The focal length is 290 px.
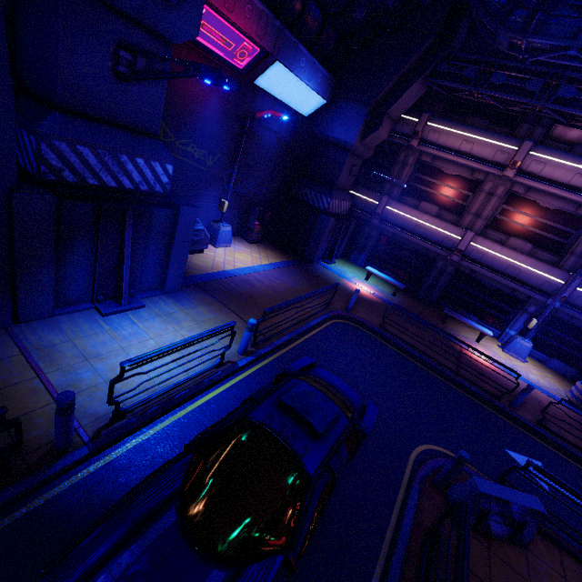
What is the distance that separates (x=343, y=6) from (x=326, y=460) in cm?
1554

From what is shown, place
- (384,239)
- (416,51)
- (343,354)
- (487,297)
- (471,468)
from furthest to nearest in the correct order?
(384,239)
(487,297)
(416,51)
(343,354)
(471,468)

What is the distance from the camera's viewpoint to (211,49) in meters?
9.93

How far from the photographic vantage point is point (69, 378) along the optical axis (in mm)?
5434

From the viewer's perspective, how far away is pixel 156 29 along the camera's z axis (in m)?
6.07

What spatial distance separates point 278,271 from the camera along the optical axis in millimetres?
13891

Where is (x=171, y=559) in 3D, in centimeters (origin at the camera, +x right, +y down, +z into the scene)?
(-123, 277, 300)

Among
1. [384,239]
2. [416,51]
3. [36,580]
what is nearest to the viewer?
[36,580]

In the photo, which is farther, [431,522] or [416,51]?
[416,51]

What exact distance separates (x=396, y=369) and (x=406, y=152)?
13.4m

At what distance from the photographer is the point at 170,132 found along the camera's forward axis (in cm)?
1046

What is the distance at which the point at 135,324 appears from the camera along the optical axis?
7.32m

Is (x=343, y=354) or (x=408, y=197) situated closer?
(x=343, y=354)

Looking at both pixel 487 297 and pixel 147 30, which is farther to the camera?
pixel 487 297

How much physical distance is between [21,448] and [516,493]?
8.59 m

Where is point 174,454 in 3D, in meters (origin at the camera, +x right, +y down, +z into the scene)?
(-2.05, 2.87, 5.11)

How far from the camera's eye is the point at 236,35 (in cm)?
973

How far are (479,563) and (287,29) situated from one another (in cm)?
1599

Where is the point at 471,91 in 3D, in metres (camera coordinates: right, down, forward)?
(8.08, -8.93, 13.02)

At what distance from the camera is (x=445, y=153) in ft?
52.1

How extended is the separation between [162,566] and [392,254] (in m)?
18.9

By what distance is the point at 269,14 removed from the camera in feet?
32.6

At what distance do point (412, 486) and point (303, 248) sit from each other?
12817mm
